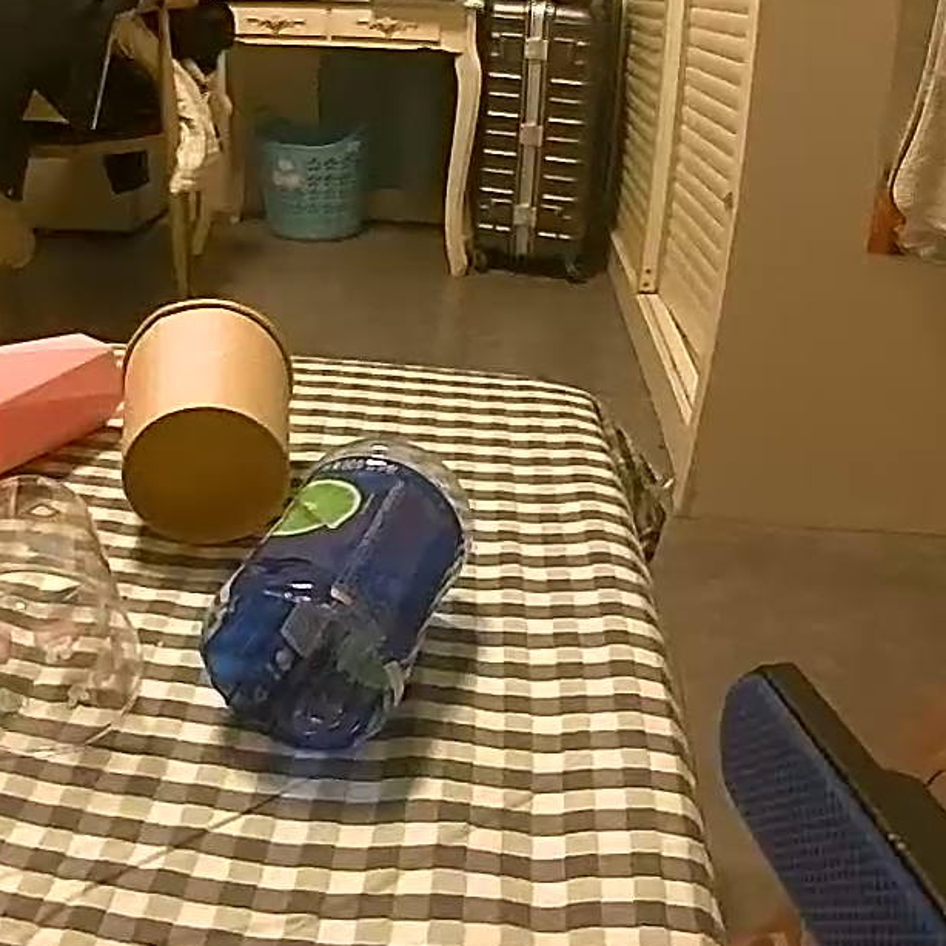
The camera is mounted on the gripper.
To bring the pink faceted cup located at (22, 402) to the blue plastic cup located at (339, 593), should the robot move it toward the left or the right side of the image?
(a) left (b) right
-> b
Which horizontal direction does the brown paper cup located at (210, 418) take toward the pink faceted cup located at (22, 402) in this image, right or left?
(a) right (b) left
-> b
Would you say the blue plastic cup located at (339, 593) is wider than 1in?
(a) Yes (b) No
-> a
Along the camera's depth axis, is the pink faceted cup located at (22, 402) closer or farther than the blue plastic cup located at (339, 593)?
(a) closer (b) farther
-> b
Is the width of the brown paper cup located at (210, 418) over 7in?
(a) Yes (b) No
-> b
